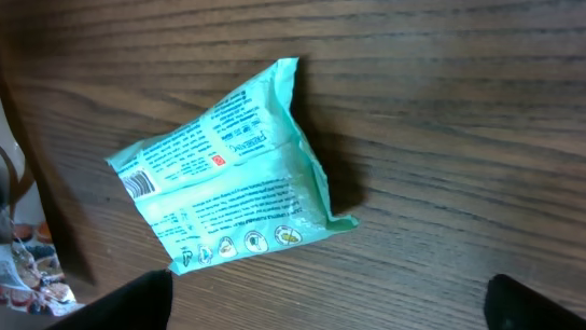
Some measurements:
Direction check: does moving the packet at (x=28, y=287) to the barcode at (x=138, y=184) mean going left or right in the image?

right

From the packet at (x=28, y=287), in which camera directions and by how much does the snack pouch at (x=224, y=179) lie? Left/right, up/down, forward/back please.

161 mm right, then 79 mm up, then 81 mm back

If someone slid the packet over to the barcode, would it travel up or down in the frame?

up

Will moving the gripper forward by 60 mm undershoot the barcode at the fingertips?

yes

